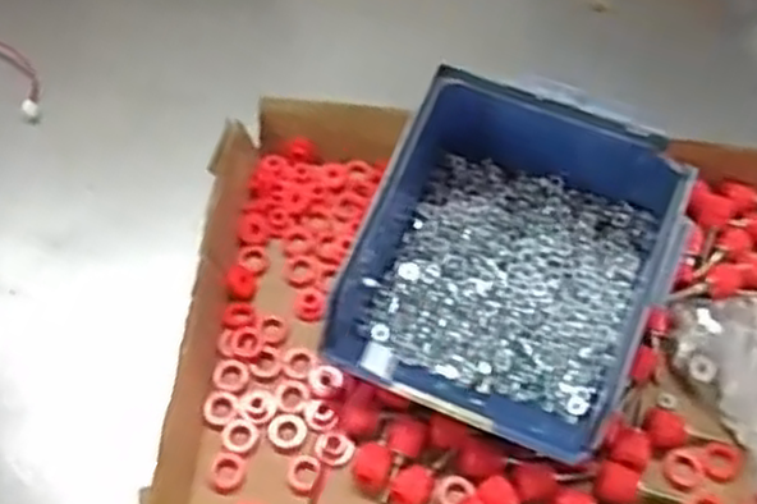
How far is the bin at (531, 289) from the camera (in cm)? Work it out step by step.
Edge pixels: (581, 106), (449, 416)
Real span ≈ 14.7 cm
Span in the image = √((581 - 449)² + (416 - 106)²) = 337 px
Focal length ≈ 930 px
Depth = focal length · real span / span in the image = 930 · 14.7 / 337 = 40.6 cm
